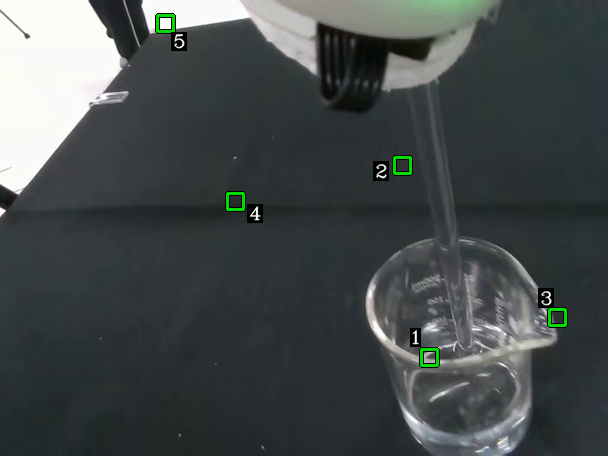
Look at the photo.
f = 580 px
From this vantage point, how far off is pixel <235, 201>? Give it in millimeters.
483 millimetres
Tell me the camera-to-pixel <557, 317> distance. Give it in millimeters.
333 millimetres
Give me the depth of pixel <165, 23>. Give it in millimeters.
2721 millimetres
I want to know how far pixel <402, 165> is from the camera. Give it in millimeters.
461 millimetres
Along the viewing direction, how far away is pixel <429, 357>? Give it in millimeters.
305 millimetres
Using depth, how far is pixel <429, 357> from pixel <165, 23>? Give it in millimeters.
2722 millimetres
